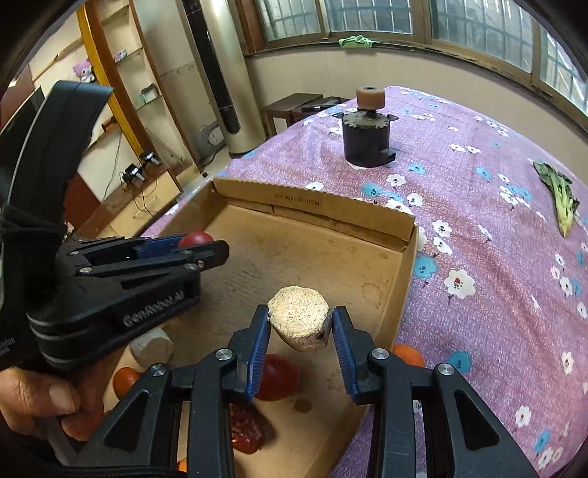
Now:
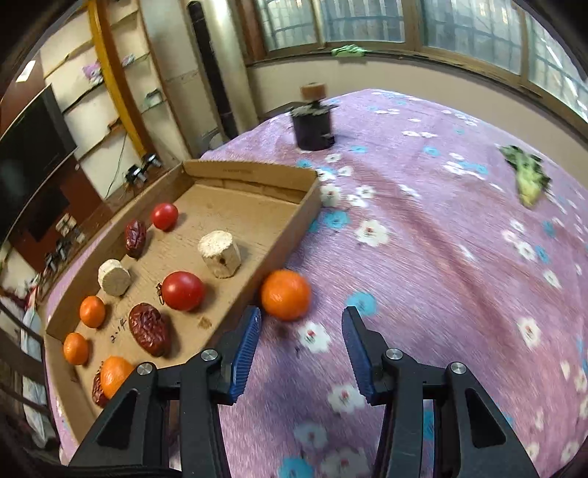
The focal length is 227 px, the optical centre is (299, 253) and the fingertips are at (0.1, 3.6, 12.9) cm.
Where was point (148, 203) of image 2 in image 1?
[174, 233]
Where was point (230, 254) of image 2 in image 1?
[327, 325]
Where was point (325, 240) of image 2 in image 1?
[418, 294]
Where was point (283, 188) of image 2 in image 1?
[365, 228]
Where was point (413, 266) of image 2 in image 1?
[494, 317]
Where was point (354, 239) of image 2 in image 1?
[444, 292]
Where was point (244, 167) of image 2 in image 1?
[309, 196]
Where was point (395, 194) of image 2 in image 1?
[476, 237]
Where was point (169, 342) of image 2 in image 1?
[263, 434]
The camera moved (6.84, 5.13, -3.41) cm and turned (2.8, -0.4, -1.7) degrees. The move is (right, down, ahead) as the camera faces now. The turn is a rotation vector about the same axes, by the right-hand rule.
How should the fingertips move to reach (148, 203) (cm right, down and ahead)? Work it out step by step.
Same point in image 1: (174, 233)
Lens distortion: too large to triangulate
Depth by eye: about 23.4 cm
Right of the camera: about -19.1 cm
Down from the camera: about -6.3 cm
Offset = (right, down, depth) - fingertips = (-19.1, -6.3, 23.4) - (0.1, 3.6, 12.9) = (-19.2, -9.9, 10.5) cm
Between the fingers? no
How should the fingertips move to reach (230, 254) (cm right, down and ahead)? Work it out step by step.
Same point in image 1: (327, 325)
Lens distortion: small
With the camera's turn undone = (327, 325) rotated by (-2.8, 0.4, 1.7) degrees = (327, 338)
Disparity in x = 327 - 230 = 97 px
Pixels from centre = 327 - 299 = 28 px
Depth = (focal length * move right - pixels from centre * move ahead) / disparity = (227 * 6.84 - 28 * (-3.41)) / 97 = (1552.68 - (-95.48)) / 97 = 1648.16 / 97 = 17.0 cm
Right of the camera: about -5.4 cm
Down from the camera: about 0.1 cm
Offset = (right, down, depth) - fingertips = (-5.4, 0.1, 17.0) - (0.1, 3.6, 12.9) = (-5.5, -3.5, 4.1) cm
Between the fingers? no
